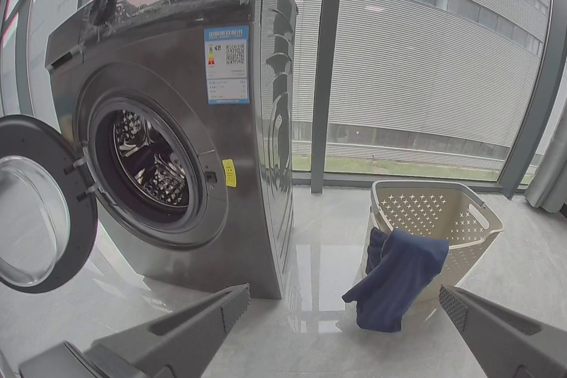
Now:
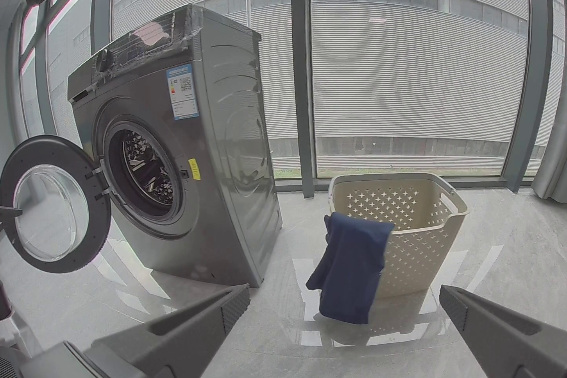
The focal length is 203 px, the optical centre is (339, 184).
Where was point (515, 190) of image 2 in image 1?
[509, 197]
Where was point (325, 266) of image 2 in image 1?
[374, 280]
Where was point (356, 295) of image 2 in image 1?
[400, 307]
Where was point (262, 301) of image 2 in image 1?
[286, 313]
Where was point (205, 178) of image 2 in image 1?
[244, 185]
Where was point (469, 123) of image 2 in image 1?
[478, 130]
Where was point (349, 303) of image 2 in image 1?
[391, 314]
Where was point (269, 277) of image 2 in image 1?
[288, 286]
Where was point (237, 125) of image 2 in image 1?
[277, 116]
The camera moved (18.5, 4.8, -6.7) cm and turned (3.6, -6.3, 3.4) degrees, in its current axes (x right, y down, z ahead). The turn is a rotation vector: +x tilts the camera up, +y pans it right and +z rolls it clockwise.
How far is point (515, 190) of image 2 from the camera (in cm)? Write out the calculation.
Match in image 1: (509, 197)
Lens distortion: too large to triangulate
Depth ≈ 125.0 cm
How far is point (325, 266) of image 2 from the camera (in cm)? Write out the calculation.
Match in image 1: (374, 280)
Lens distortion: too large to triangulate
Depth ≈ 49.9 cm
